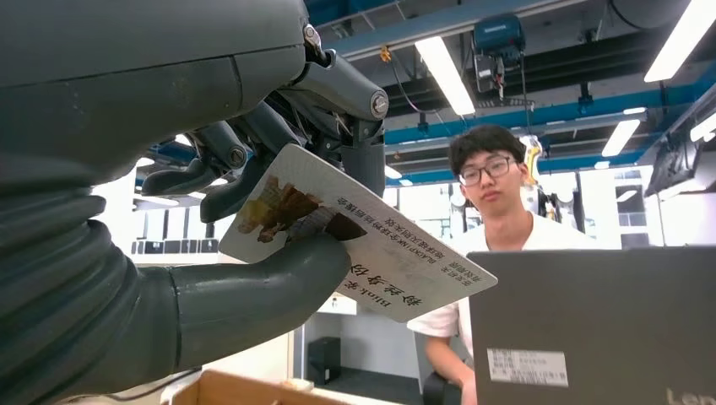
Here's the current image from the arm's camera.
How far away from the viewer does the spot at (242, 386) sit? Answer in a sentence.

It's about 31.0 centimetres away.

What distance separates the spot at (495, 177) from the camera? Tell me briefly.

Roughly 83.5 centimetres.

Checking: how far is the spot at (224, 378) from my camera right now? Answer in a sentence.

The spot at (224, 378) sits about 31.9 centimetres away.

Determine the distance from the spot at (224, 378) to the spot at (495, 177). Answer in a sentence.

I'd say 70.6 centimetres.

